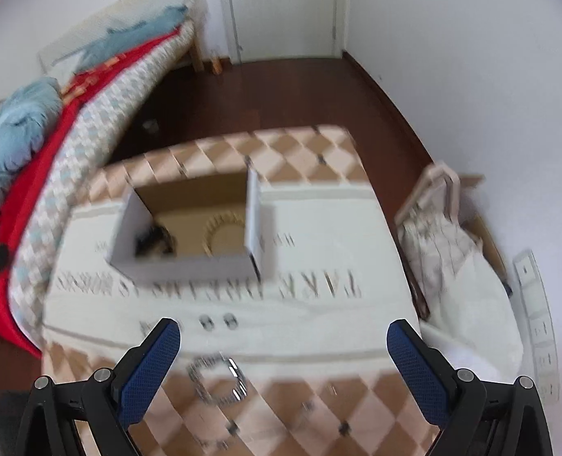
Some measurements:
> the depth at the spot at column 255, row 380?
The z-distance from the camera to the spot at column 255, row 380 is 23.3 cm.
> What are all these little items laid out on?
They are on a table covered with a cream cloth that has brown diamond-patterned borders.
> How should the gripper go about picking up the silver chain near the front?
Pinch it gently and lift it slowly so the links don't snag or get pulled apart.
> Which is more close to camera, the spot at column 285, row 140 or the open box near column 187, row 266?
Between the spot at column 285, row 140 and the open box near column 187, row 266, the one more in the foreground is the open box near column 187, row 266.
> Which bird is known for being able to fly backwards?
The hummingbird
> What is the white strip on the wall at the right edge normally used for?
It looks like a power strip, which is used to plug in several electrical devices.
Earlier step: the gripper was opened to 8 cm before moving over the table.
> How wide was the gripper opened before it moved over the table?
8 cm
